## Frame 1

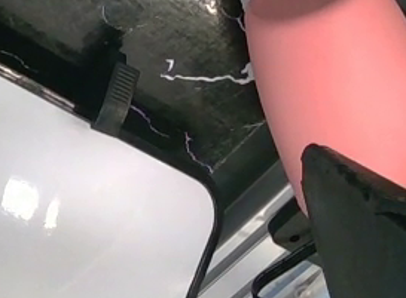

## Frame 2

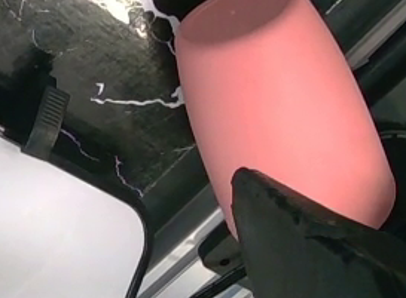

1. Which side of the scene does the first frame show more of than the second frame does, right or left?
left
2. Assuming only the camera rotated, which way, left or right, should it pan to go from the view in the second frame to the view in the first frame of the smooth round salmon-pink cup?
left
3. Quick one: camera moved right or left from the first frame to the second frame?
right
